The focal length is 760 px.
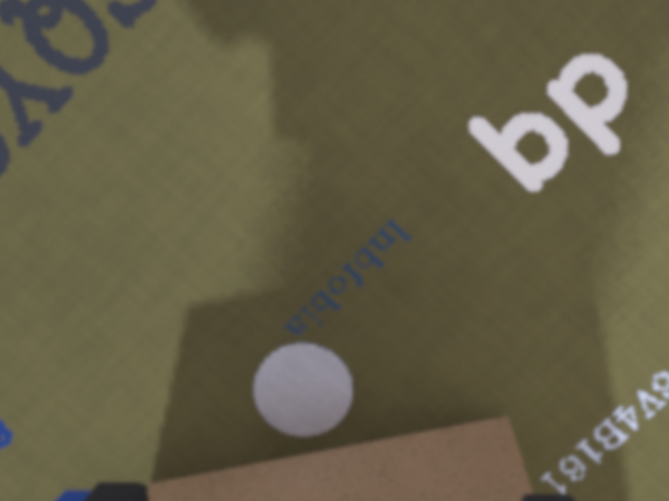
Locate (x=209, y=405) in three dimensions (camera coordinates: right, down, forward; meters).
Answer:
(-0.029, 0.036, 0.187)

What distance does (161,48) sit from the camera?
16.7cm

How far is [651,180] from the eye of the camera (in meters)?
0.166

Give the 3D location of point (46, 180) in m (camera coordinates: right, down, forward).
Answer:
(-0.064, -0.016, 0.176)

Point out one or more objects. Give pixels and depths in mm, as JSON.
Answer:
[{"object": "coin", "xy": [303, 388], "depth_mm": 182}]

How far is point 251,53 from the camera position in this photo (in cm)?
16.5

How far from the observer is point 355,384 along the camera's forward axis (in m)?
0.183

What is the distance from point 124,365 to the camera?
0.186m

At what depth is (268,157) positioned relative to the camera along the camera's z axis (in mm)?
171

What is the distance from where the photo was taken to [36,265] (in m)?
0.181

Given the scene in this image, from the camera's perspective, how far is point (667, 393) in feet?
0.586
